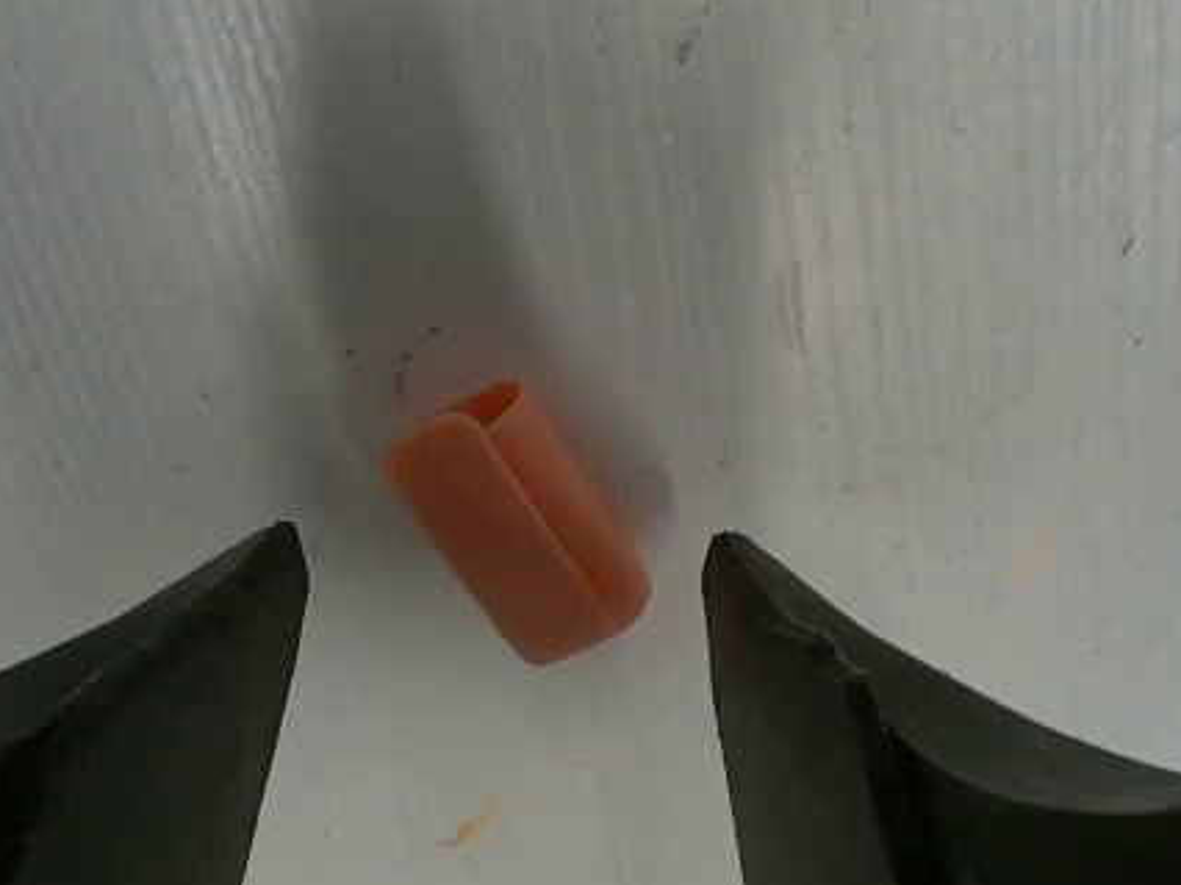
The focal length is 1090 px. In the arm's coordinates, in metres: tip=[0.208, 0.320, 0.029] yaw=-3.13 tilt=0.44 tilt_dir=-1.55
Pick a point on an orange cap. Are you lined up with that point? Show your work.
Orange cap: at (536, 542)
Where the gripper would land: (501, 553)
Offset right in the picture ≈ 0.004 m
Offset up in the picture ≈ 0.003 m
Picture right, in the arm's axes = (cos(yaw), sin(yaw)) = (cos(-3.13), sin(-3.13)) = (-1.000, -0.012)
Picture up, in the arm's axes = (-sin(yaw), cos(yaw)) = (0.012, -1.000)
Move = offset right × picture right + offset up × picture up = 0.004 × (-1.000, -0.012) + 0.003 × (0.012, -1.000) = (-0.004, -0.003) m
New position = tip + move = (0.208, 0.320) + (-0.004, -0.003) = (0.204, 0.317) m
Distance to move = √((-0.004)² + (-0.003)²) = 0.005 m
Lined up (within 0.02 m)? 0.005 < 0.02, so yes
